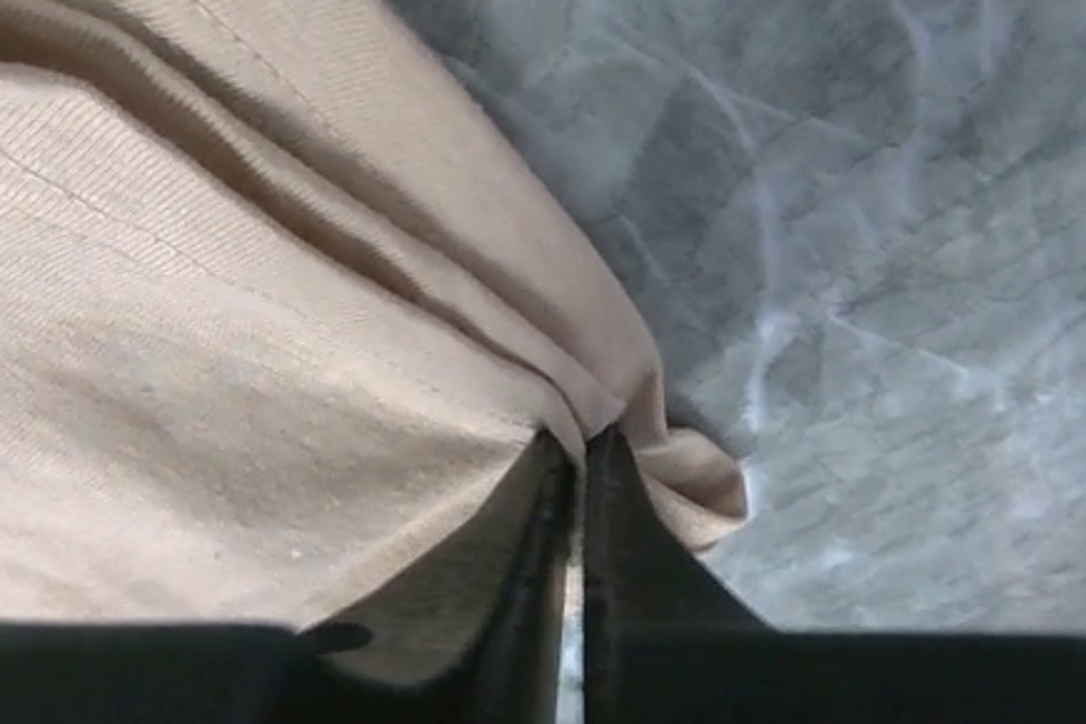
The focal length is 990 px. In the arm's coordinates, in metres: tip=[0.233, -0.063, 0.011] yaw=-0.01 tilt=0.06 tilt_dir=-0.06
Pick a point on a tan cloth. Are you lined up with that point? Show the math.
Tan cloth: pixel (190, 305)
Where the gripper would land: (579, 452)
Offset right in the image ~ -0.044 m
Offset up in the image ~ 0.040 m
Image right, in the arm's axes = (cos(yaw), sin(yaw)) = (cos(-0.01), sin(-0.01)) = (1.000, -0.010)
Image up, in the arm's axes = (-sin(yaw), cos(yaw)) = (0.010, 1.000)
Move = offset right * image right + offset up * image up = -0.044 * (1.000, -0.010) + 0.040 * (0.010, 1.000) = (-0.044, 0.040) m
Target = tip + move = (0.233, -0.063) + (-0.044, 0.040) = (0.189, -0.023) m
Distance to move = sqrt((-0.044)**2 + 0.040**2) = 0.059 m
Lined up (within 0.02 m)? 0.059 >= 0.02, so no
